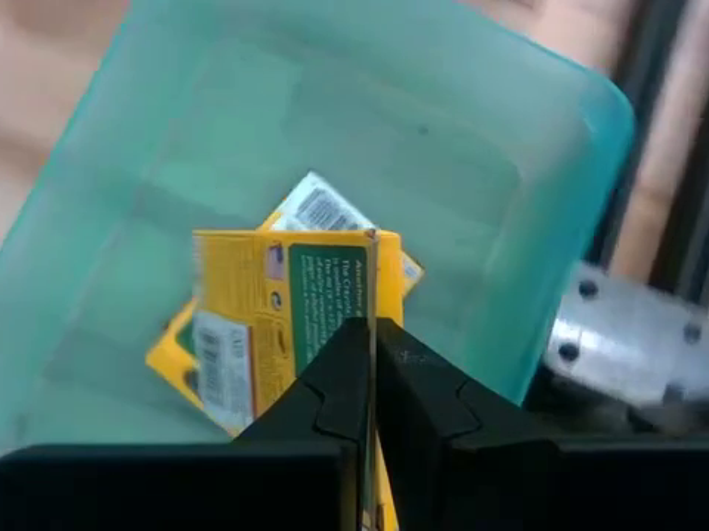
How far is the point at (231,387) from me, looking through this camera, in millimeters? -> Roughly 149 mm.
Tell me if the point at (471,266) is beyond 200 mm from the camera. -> yes
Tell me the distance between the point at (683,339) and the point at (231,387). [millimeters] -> The distance is about 204 mm.
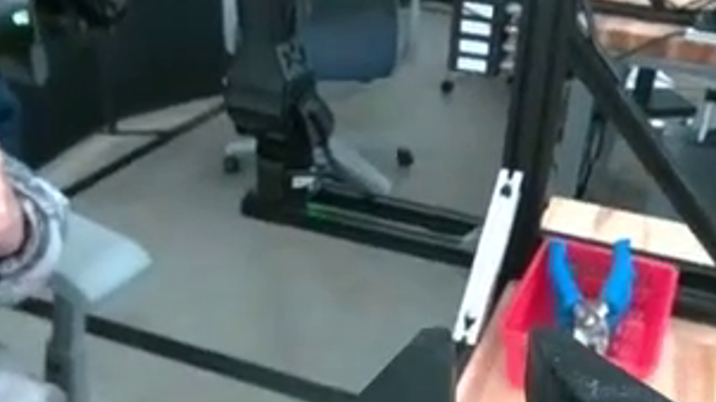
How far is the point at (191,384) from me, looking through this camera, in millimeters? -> Roughly 1847 mm.
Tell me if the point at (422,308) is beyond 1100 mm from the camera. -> yes
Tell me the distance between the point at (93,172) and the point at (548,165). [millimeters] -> The distance is about 2458 mm.
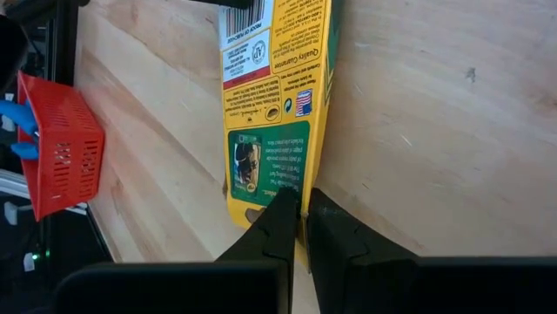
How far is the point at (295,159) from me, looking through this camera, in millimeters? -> Roughly 105 mm.
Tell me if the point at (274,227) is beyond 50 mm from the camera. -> yes
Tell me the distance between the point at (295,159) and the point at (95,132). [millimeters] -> The distance is about 277 mm.
